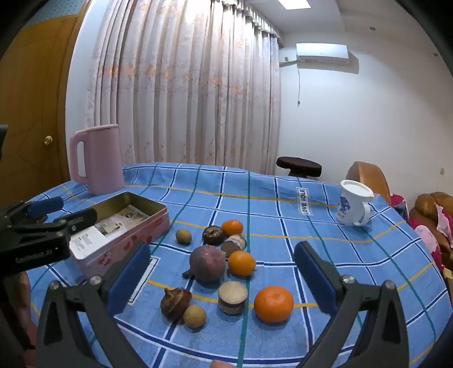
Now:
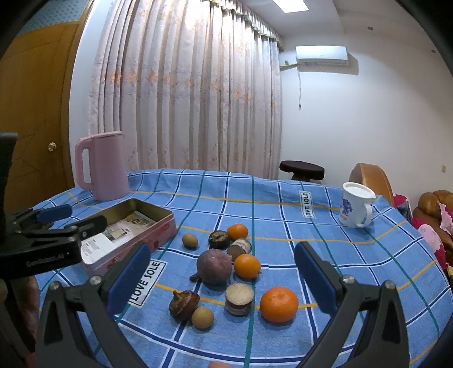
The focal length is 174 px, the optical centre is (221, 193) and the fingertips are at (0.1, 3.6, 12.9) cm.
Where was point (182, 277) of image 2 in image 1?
[175, 274]
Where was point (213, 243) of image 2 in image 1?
[207, 239]
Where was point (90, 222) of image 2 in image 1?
[79, 215]
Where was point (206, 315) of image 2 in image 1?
[198, 314]
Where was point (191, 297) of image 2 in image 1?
[183, 294]
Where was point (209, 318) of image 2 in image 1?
[201, 317]
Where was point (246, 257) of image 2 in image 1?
[240, 253]
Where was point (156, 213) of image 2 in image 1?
[150, 207]
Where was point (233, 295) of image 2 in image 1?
[226, 293]
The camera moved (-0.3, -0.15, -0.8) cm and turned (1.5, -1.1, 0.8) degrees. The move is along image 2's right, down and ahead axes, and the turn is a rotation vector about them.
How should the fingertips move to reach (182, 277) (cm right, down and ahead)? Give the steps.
In image 1: (175, 274)
Lens distortion: too large to triangulate
Depth by eye ≈ 22.7 cm
Right of the camera ≈ -5.7 cm
Down from the camera ≈ 12.2 cm
Offset = (right, down, depth) - fingertips = (-5.7, 12.2, 22.7) - (0.1, 3.6, 12.9) = (-5.8, 8.6, 9.8) cm
Would closing now pinch that exact spot? no
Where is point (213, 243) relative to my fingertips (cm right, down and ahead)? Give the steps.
In image 1: (207, 239)
Lens distortion: small
Corrected for the turn = (207, 239) rotated by (-1.5, 1.1, -0.8) degrees = (211, 244)
Shift in x = 211 - 213 = -2 px, too small to triangulate
Depth by eye ≈ 29.5 cm
Right of the camera ≈ -1.3 cm
Down from the camera ≈ 8.7 cm
Offset = (right, down, depth) - fingertips = (-1.3, 8.7, 29.5) - (0.1, 3.6, 12.9) = (-1.4, 5.1, 16.6) cm
Would closing now pinch that exact spot? no
